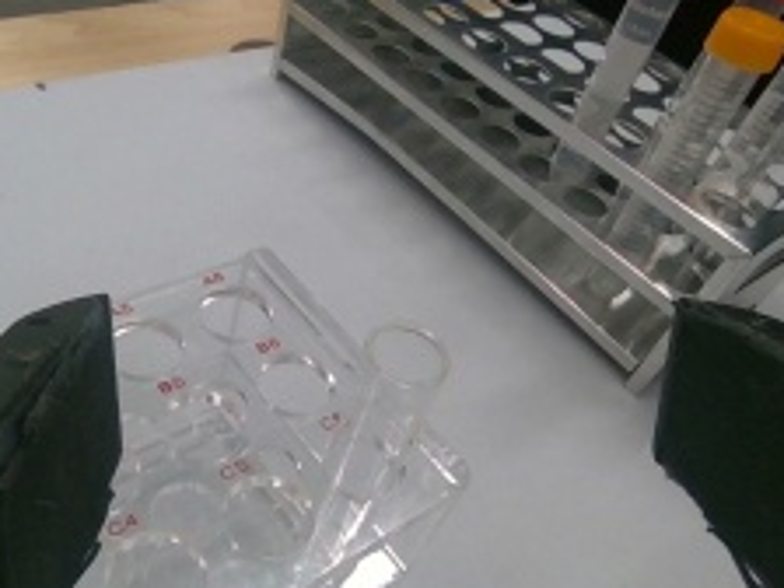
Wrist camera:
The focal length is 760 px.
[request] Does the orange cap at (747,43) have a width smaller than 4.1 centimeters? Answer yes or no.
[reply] yes
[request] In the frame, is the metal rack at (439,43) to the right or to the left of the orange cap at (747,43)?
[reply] left
